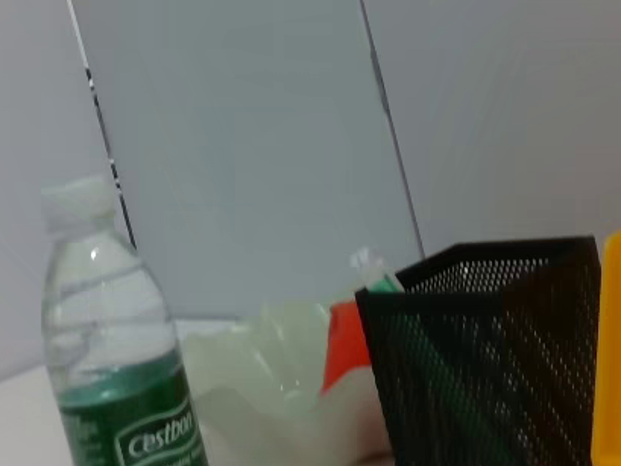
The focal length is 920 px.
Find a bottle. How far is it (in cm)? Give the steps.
Position in the image: (122, 372)
Opposite edges: (46, 355), (173, 325)
Size in the image = √((173 - 46)² + (355 - 325)²) = 130 px
Actual size ≈ 5.7 cm
Distance from the camera = focal length × actual size / size in the image = 920 × 5.7 / 130 = 40.3 cm
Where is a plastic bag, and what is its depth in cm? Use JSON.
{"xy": [258, 386], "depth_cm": 57.8}
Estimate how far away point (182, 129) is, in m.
0.868
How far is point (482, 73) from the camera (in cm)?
61.3
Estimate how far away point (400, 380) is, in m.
0.361
